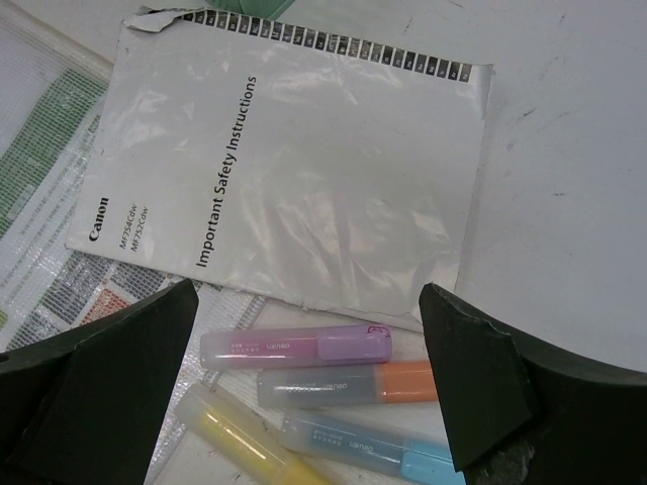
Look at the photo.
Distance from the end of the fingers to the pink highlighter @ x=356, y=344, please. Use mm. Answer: 100 mm
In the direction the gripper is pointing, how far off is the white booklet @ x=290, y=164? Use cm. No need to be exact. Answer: 13 cm
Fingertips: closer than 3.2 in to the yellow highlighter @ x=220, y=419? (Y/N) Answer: N
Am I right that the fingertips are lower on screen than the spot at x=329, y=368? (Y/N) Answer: N
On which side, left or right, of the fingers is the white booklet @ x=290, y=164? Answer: left
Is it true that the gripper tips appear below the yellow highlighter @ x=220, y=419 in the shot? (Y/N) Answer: N
